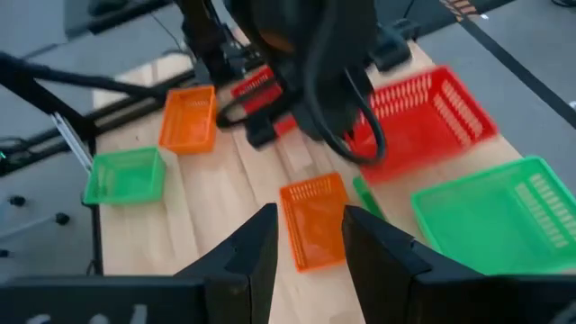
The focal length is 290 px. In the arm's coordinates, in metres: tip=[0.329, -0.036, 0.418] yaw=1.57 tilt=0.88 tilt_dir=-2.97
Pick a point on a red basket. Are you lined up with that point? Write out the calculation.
Red basket: at (435, 121)
Going straight down, the gripper lands at: (343, 299)
Gap right in the image ≈ 0.160 m
Gap up in the image ≈ 0.231 m
Image right, in the arm's axes = (cos(yaw), sin(yaw)) = (cos(1.57), sin(1.57)) = (0.001, 1.000)
Image up, in the arm's axes = (-sin(yaw), cos(yaw)) = (-1.000, 0.001)
Move = gap right · image right + gap up · image up = 0.160 · (0.001, 1.000) + 0.231 · (-1.000, 0.001) = (-0.231, 0.160) m
New position = tip + move = (0.329, -0.036) + (-0.231, 0.160) = (0.098, 0.124) m
Length of the move = √((-0.231)² + 0.160²) = 0.281 m
Lined up (within 0.02 m)? 0.281 ≥ 0.02, so no
